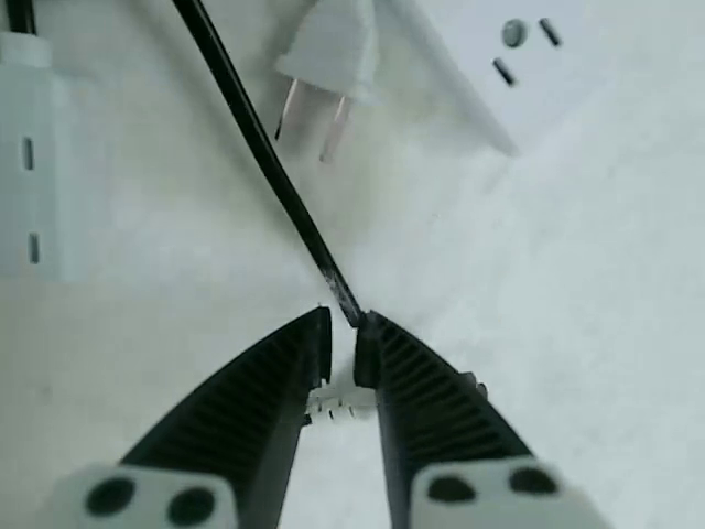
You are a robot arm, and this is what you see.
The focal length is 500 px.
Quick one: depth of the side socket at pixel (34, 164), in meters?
0.117 m.
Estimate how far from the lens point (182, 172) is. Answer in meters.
0.136 m.
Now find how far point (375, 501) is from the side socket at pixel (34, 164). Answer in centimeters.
14.7 cm.
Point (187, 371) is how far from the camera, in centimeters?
15.6 cm.
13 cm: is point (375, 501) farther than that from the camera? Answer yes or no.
Yes.
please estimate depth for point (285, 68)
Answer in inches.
4.9 in.
